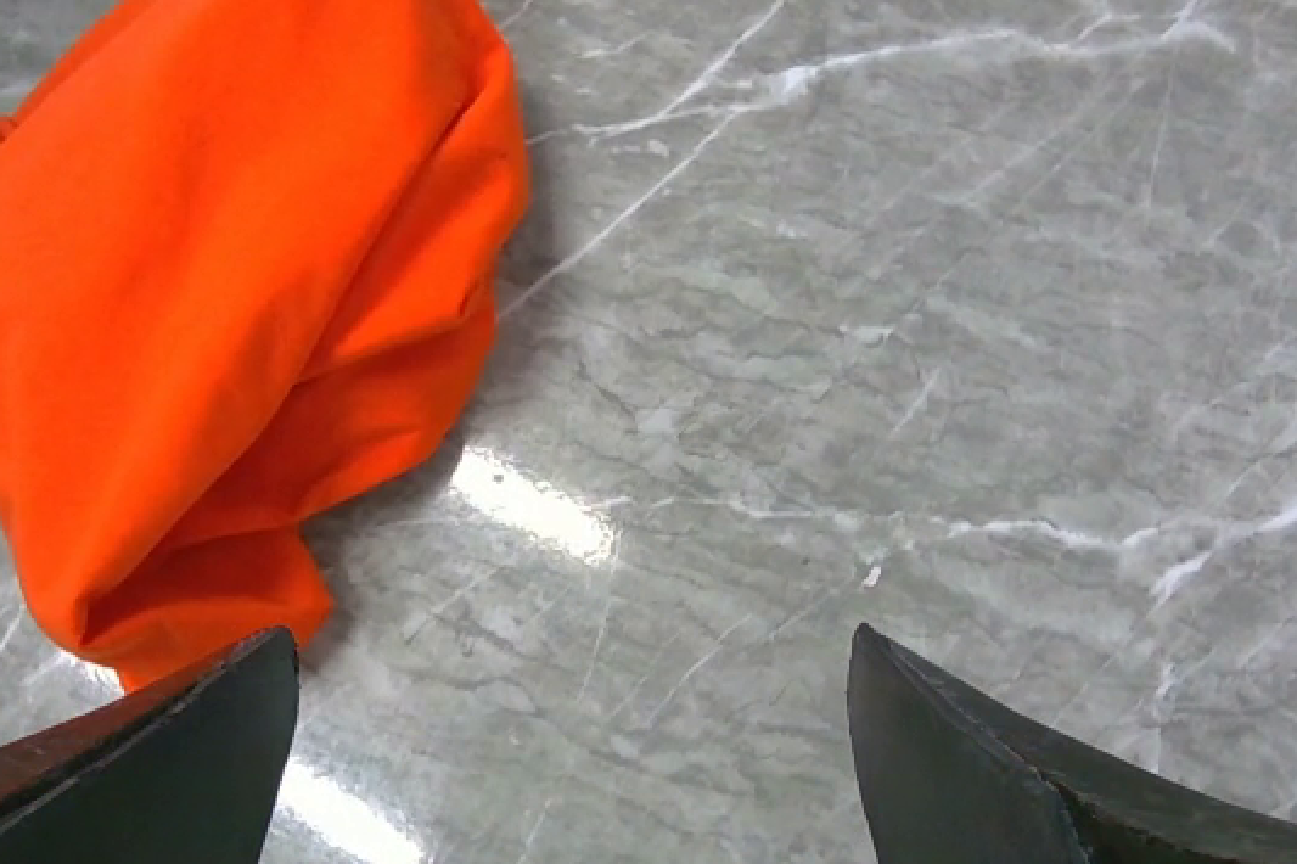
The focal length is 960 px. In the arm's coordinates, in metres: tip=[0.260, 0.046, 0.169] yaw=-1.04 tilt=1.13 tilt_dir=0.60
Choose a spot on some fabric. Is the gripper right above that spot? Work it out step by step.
Fabric: pixel (205, 320)
Where the gripper would land: (664, 716)
Gap right in the picture ≈ -0.126 m
Gap up in the picture ≈ 0.110 m
Picture right, in the arm's axes = (cos(yaw), sin(yaw)) = (cos(-1.04), sin(-1.04)) = (0.506, -0.862)
Picture up, in the arm's axes = (-sin(yaw), cos(yaw)) = (0.862, 0.506)
Move = gap right · picture right + gap up · picture up = -0.126 · (0.506, -0.862) + 0.110 · (0.862, 0.506) = (0.031, 0.164) m
Target = tip + move = (0.260, 0.046) + (0.031, 0.164) = (0.291, 0.210) m
Distance to move = √(0.031² + 0.164²) = 0.167 m
Lined up (within 0.02 m)? 0.167 ≥ 0.02, so no
